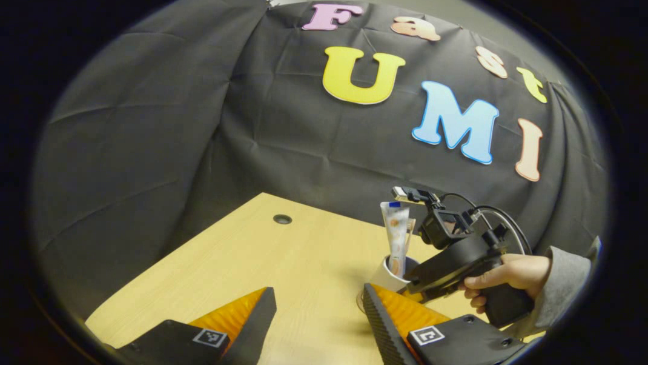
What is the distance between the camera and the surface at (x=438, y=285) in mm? 207 millimeters
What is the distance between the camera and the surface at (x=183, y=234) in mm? 813 millimeters
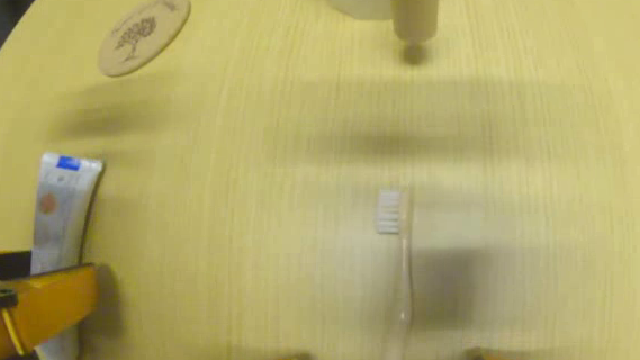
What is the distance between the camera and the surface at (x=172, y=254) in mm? 186 millimeters
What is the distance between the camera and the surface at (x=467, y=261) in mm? 149 millimeters
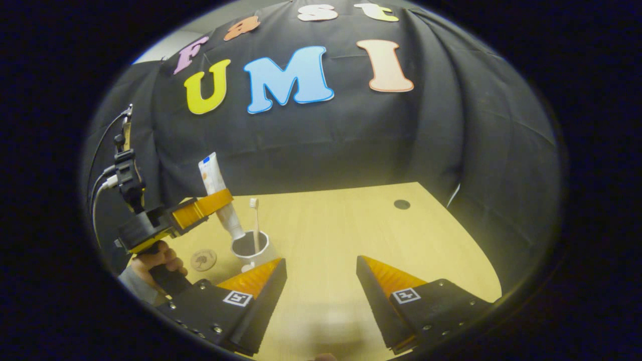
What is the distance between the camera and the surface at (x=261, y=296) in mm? 71 millimeters
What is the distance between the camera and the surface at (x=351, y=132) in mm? 559 millimeters
